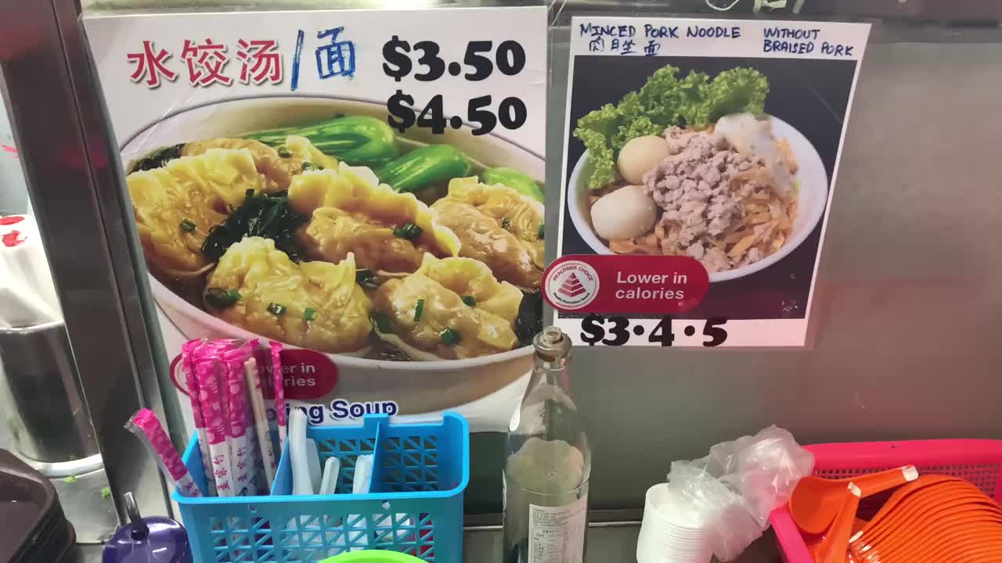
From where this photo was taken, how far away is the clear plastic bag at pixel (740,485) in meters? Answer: 0.778 m
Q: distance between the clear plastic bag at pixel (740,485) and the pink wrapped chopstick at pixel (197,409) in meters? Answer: 0.462 m
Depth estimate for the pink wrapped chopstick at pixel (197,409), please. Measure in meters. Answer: 0.716 m
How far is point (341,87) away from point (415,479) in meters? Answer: 0.354 m
